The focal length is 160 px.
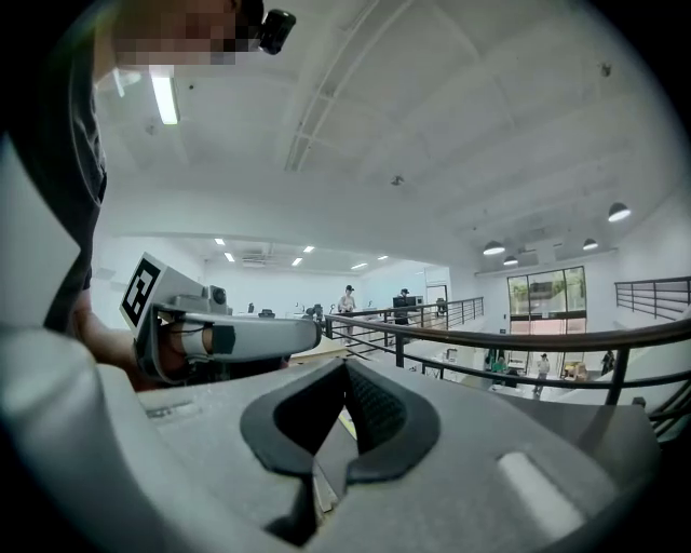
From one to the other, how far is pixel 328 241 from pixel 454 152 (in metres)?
2.703

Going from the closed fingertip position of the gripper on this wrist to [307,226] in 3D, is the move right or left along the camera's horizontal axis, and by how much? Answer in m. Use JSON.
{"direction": "left", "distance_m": 0.675}

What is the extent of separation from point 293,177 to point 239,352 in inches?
116.08

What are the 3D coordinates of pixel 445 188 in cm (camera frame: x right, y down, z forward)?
(206.2, -189.7, 298.9)

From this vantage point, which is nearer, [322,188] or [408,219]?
[322,188]

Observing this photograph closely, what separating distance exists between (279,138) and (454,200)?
12.443 ft

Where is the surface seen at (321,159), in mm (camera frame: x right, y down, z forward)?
(-486, -1965, 2380)

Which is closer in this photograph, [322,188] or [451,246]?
[322,188]

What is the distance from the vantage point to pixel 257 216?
211.7 centimetres

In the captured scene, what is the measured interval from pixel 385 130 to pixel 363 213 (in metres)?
1.471

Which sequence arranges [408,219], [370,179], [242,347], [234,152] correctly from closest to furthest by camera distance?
[242,347], [234,152], [370,179], [408,219]

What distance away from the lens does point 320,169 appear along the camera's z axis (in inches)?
101.75

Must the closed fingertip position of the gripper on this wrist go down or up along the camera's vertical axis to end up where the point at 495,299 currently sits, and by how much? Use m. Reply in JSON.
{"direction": "down", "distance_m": 0.861}

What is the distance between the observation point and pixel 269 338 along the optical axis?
96mm

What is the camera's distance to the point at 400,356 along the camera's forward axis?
1.225 metres

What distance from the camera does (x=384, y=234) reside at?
322.7 centimetres

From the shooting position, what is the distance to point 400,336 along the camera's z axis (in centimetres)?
124.7

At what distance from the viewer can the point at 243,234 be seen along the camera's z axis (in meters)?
2.021

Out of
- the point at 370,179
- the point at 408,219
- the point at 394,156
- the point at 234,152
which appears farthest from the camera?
the point at 408,219

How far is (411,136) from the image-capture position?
77.08 inches

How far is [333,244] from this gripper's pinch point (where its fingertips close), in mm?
2677

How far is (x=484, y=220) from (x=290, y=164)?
512.1 cm

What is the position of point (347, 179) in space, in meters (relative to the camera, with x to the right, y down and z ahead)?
(-0.057, -1.830, 2.837)

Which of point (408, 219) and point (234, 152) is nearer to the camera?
point (234, 152)

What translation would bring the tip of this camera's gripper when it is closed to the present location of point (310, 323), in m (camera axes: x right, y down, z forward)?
(-0.022, -0.019, 0.006)

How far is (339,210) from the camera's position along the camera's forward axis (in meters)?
2.757

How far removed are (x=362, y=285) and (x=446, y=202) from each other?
3916 mm
